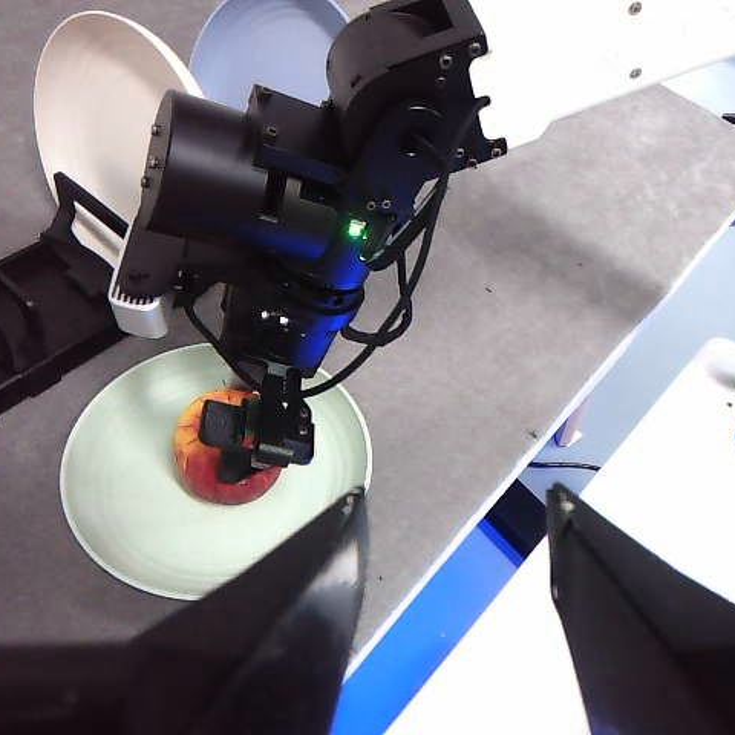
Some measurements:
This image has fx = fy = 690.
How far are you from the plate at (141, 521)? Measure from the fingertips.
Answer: 40.7 centimeters.
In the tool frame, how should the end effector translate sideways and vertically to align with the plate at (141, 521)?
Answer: Left 21.1 centimeters and down 18.7 centimeters.
